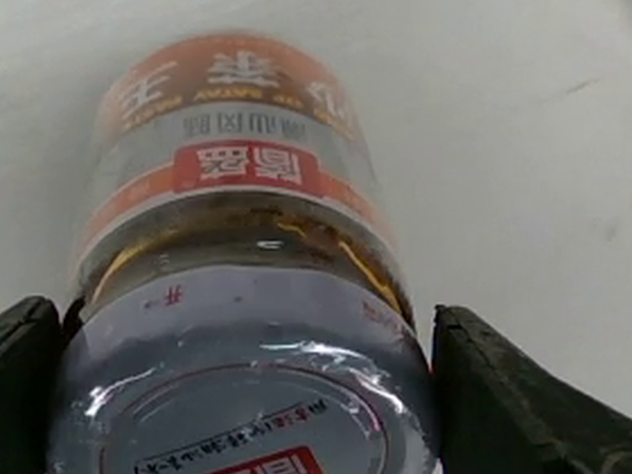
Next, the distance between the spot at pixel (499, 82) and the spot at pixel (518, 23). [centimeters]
Somewhere around 1.9 cm.
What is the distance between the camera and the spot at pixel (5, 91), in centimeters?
Roughly 25.1 cm.
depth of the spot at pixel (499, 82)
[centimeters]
29.1 cm, roughly.
